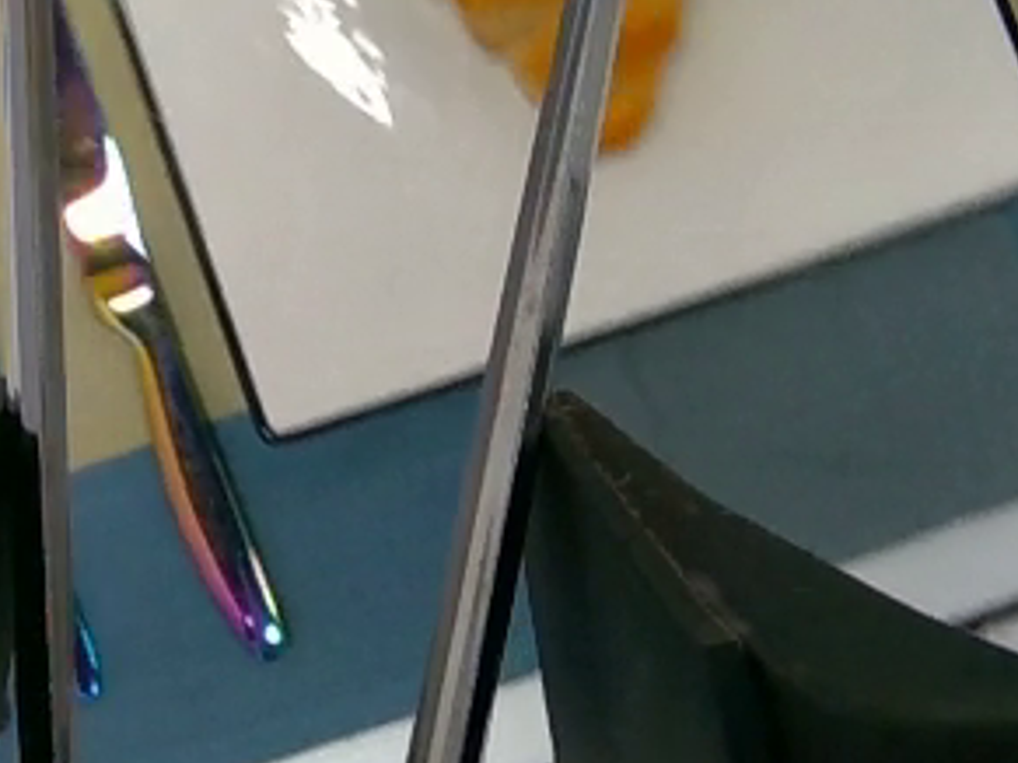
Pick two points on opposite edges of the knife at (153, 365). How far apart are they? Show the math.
Actual size ≈ 16.3 cm
Opposite edges: (56, 87), (253, 652)
Size in the image = √((253 − 56)² + (652 − 87)²) = 598 px
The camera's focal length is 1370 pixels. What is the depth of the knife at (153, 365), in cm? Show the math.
Depth = focal length × actual size ÷ size in the image = 1370 × 16.3 ÷ 598 = 37.3 cm
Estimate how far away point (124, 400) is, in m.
0.375
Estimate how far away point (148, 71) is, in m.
0.361
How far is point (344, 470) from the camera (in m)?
0.371
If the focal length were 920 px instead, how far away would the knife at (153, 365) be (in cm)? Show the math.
Depth = focal length × actual size ÷ size in the image = 920 × 16.3 ÷ 598 = 25.1 cm
